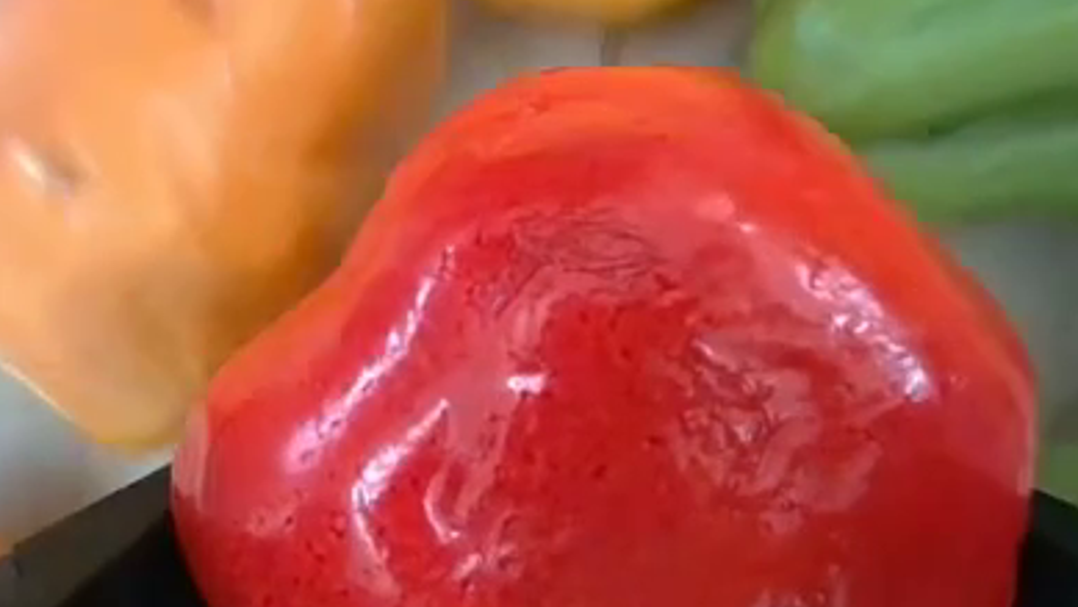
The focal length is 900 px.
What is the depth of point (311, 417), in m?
0.072
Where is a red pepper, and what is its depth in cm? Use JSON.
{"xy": [613, 433], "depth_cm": 6.8}
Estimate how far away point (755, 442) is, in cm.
6.8
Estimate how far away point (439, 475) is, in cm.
7.0
